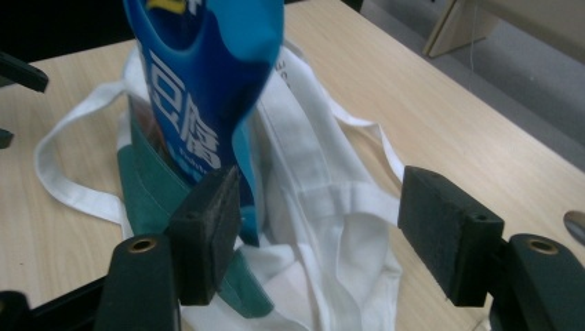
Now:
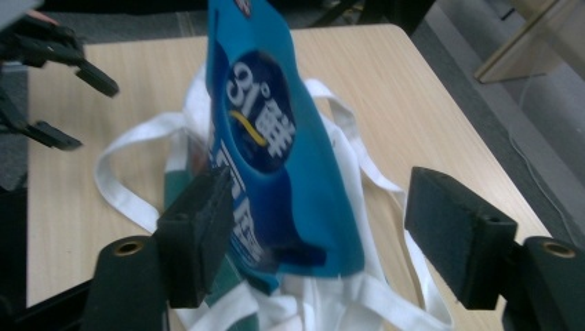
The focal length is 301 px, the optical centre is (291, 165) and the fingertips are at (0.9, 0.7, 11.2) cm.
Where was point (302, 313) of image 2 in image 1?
[301, 256]
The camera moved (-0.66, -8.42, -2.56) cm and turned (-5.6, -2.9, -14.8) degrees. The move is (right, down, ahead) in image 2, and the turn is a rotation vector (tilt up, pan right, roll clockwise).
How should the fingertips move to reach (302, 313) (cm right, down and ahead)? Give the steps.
Match in image 1: (301, 256)
Lens distortion: small
With the camera's turn undone = (301, 256) rotated by (5.6, 2.9, 14.8) degrees = (296, 227)
Shift in y = 227 - 313 = -86 px
Pixels from centre = 227 - 165 = 62 px
Depth = (focal length × move down - pixels from centre × move ahead) / shift = (301 × (-8.42) - 62 × (-2.56)) / (-86) = (-2534.42 - (-158.72)) / (-86) = -2375.7 / (-86) = 27.6 cm
Right of the camera = (x - centre x) × depth / focal length = (302 - 291) × 27.6 / 301 = 1.0 cm
Down from the camera = (y - centre y) × depth / focal length = (313 - 165) × 27.6 / 301 = 13.6 cm
From the fingertips = (right, down, depth) - fingertips = (1.0, 13.6, 27.6) - (0.9, 0.7, 11.2) = (0.1, 12.9, 16.4) cm
Would the fingertips close on that exact spot? no
